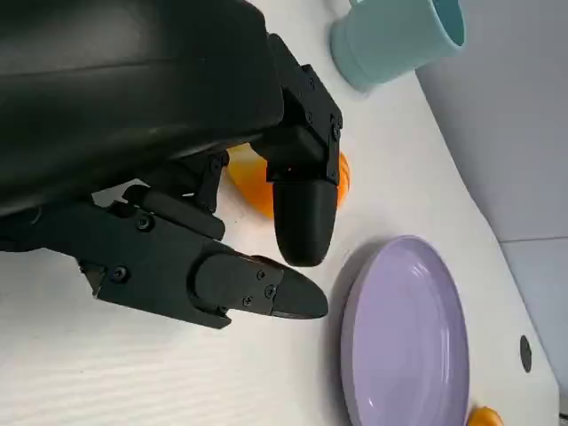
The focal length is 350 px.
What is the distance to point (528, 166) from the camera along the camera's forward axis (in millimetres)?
469

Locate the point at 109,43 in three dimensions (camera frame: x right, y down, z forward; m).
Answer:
(-0.030, -0.029, 0.058)

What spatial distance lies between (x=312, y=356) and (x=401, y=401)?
0.116 m

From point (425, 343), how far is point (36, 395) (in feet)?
1.025

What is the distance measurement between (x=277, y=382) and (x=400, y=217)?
212mm

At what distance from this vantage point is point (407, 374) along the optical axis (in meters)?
0.311

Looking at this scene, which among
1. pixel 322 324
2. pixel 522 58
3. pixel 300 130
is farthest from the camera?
pixel 522 58

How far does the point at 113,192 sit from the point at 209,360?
4.06 inches

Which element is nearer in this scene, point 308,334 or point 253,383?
point 253,383

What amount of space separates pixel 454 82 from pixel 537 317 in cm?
44.1

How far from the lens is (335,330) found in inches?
10.42

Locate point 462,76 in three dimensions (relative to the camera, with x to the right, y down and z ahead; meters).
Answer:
(0.224, -0.178, 0.446)

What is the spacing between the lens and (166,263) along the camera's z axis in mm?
87

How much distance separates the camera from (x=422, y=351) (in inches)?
13.10

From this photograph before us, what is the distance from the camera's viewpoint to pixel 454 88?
1.503 ft

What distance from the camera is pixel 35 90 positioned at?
0.165 ft

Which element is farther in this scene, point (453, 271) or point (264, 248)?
point (453, 271)

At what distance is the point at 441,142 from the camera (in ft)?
1.540

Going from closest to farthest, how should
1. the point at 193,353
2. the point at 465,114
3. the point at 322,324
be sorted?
the point at 193,353, the point at 322,324, the point at 465,114

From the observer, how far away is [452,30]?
0.308 metres

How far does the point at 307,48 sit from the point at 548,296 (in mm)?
567

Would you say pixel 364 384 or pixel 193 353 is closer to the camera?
pixel 193 353

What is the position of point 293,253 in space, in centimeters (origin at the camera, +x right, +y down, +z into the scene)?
(0.2, 1.6, 14.2)
